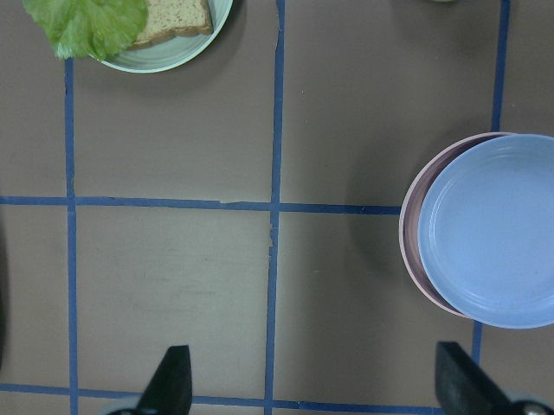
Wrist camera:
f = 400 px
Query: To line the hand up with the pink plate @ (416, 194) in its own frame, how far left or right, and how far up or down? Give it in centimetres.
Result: right 13.7 centimetres, up 4.2 centimetres
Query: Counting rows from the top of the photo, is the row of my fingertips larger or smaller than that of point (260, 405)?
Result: smaller
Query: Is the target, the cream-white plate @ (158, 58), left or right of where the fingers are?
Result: left
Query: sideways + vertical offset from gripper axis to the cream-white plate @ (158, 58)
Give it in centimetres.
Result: left 14.9 centimetres, up 19.2 centimetres
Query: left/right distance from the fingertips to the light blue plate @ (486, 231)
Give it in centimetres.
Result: right 21.5 centimetres
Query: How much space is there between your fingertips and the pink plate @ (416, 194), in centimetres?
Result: 32.4 centimetres
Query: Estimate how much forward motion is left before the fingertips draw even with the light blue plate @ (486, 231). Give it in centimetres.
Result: 29.0 centimetres
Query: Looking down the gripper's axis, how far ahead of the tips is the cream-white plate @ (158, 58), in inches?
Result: 12.2 inches
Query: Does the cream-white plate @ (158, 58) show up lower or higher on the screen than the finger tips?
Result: higher
